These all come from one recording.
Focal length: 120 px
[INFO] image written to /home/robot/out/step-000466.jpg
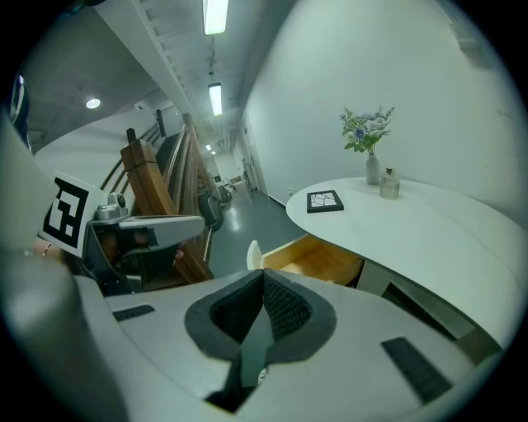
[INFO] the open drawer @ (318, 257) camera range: 1.6 feet
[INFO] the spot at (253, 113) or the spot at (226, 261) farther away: The spot at (253, 113)
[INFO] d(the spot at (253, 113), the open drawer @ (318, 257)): 7.9 feet
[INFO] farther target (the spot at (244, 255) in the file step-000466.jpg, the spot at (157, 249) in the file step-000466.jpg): The spot at (244, 255) in the file step-000466.jpg
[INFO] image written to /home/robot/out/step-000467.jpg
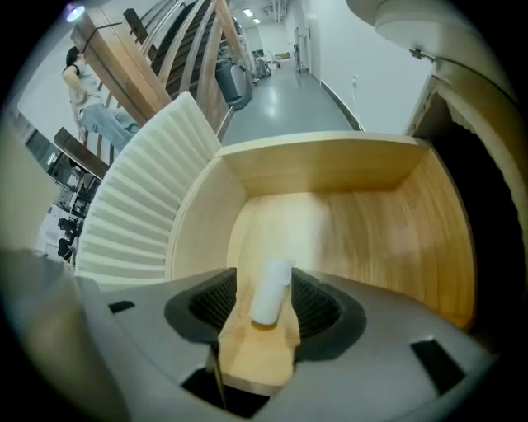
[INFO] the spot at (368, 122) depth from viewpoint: 2.2 feet
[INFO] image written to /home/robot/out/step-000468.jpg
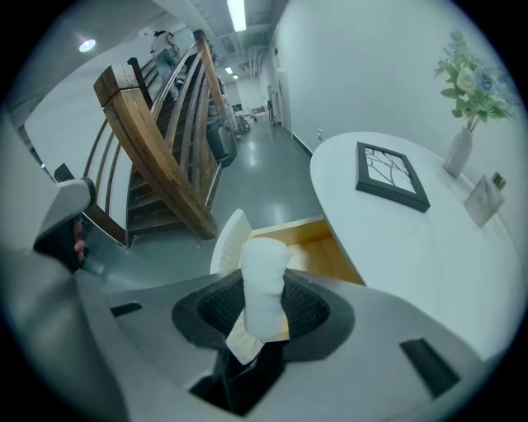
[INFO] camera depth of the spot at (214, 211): 4.0 feet
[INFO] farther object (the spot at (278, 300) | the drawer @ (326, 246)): The drawer @ (326, 246)
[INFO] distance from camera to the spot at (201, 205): 2.8 feet
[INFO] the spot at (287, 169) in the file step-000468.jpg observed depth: 4.8 feet
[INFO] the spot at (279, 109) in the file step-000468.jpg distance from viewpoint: 8.3 feet
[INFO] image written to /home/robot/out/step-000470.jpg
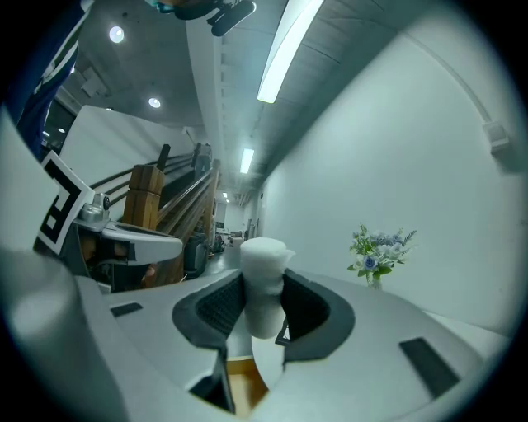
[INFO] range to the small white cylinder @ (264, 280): 0.3 feet
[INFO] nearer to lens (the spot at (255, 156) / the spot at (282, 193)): The spot at (282, 193)
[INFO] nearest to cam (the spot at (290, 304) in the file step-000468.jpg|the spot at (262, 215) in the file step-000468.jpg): The spot at (290, 304) in the file step-000468.jpg
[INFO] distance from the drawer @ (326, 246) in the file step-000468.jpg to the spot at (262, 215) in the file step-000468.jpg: 2.6 feet
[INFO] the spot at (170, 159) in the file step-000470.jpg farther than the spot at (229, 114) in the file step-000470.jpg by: 3.3 feet
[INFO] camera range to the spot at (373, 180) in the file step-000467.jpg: 0.5 feet
